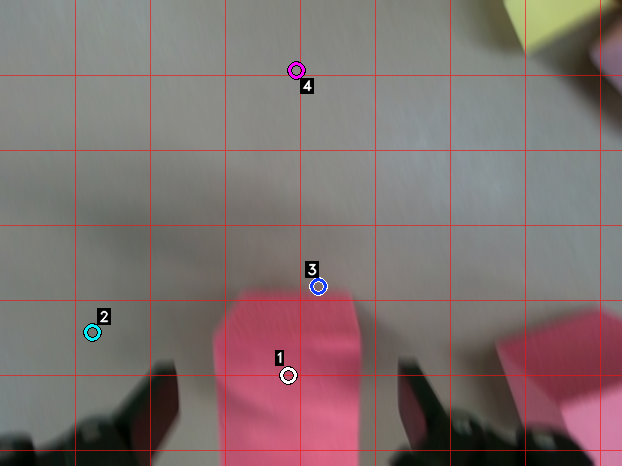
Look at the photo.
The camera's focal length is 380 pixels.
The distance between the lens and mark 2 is 21.1 centimetres.
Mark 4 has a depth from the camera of 18.9 centimetres.
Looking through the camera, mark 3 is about 20.5 centimetres away.
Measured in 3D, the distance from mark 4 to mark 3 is 11.3 centimetres.
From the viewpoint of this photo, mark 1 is 14.9 centimetres away.
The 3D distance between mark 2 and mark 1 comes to 13.1 centimetres.
